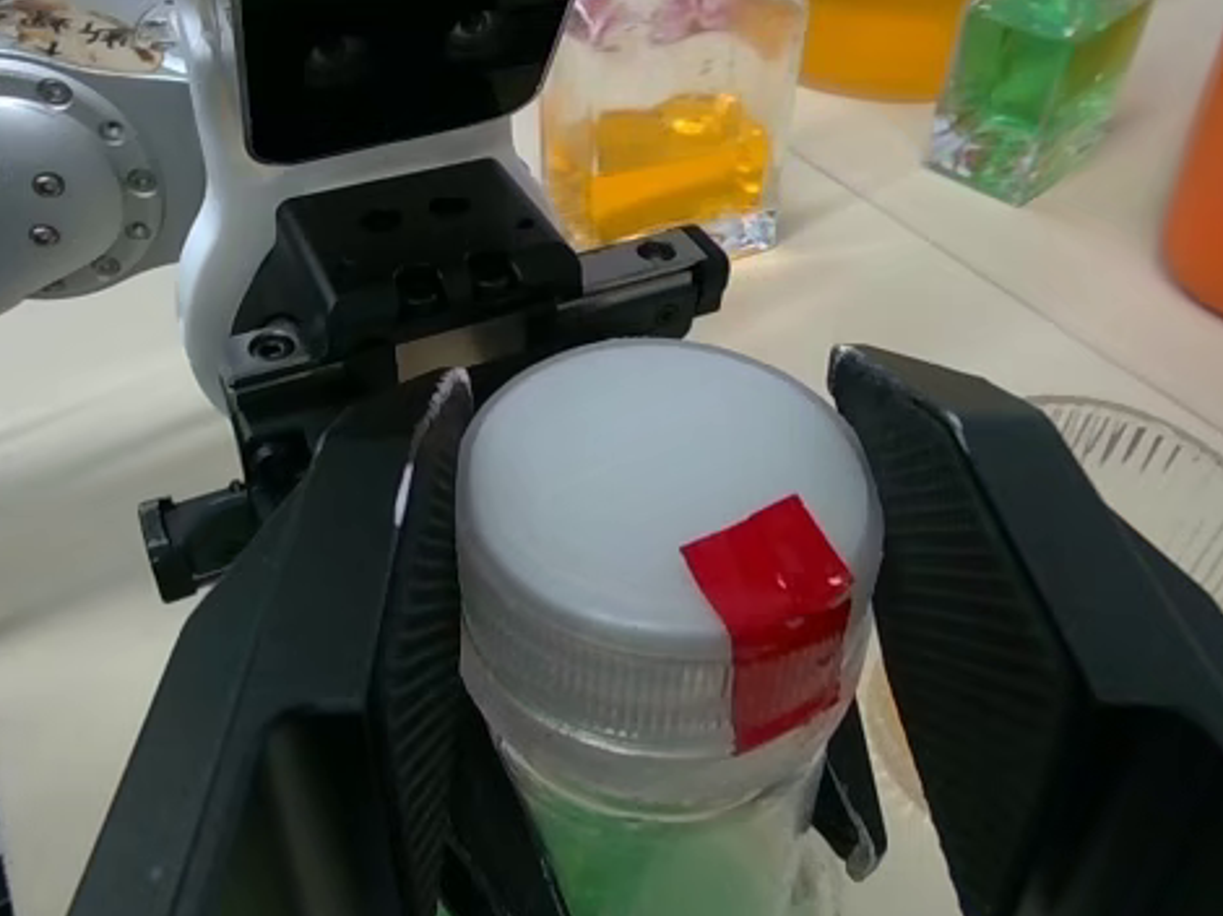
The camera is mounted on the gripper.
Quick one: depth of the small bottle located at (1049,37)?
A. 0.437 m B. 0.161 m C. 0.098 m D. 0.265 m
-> A.
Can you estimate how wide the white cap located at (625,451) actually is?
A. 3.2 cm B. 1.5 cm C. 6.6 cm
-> A.
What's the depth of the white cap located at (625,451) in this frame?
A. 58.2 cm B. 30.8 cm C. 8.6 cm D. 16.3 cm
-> C.
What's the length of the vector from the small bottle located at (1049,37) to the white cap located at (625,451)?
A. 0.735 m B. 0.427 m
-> B.
